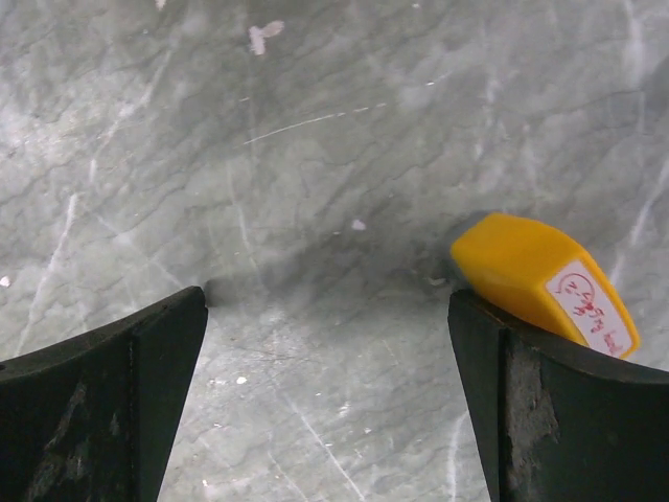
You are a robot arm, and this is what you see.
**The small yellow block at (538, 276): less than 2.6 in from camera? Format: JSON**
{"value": false}

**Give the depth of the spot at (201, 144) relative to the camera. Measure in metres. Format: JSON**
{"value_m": 0.137}

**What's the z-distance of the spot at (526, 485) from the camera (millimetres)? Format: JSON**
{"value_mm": 89}

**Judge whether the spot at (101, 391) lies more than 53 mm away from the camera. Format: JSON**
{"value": true}

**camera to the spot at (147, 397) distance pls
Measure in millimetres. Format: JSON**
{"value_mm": 107}

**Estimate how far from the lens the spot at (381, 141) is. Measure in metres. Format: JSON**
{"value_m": 0.137}

